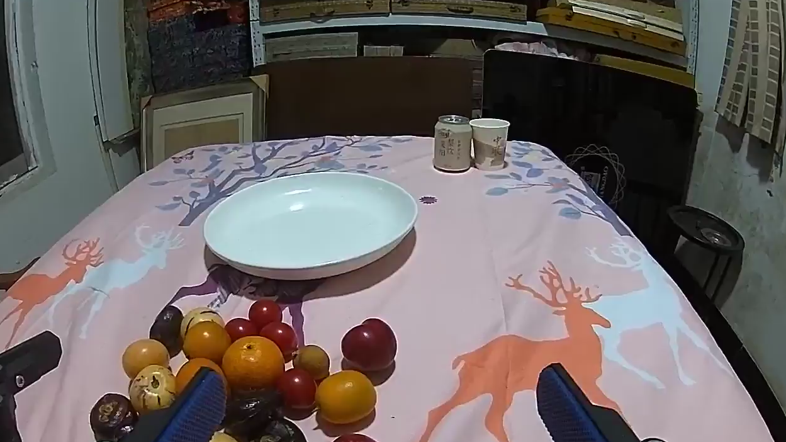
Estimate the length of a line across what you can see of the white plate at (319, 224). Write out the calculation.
Actual size ≈ 25.1 cm
Edge pixels: (205, 241), (416, 210)
Size in the image = √((416 − 205)² + (241 − 210)²) = 213 px
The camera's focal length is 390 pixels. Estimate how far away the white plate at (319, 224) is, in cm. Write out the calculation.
Distance = focal length × actual size ÷ size in the image = 390 × 25.1 ÷ 213 = 46.0 cm
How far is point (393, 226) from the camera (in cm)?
46.6
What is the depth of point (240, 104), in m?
1.441
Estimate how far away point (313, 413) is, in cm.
25.9
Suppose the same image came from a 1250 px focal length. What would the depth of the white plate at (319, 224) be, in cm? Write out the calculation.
Distance = focal length × actual size ÷ size in the image = 1250 × 25.1 ÷ 213 = 147.3 cm
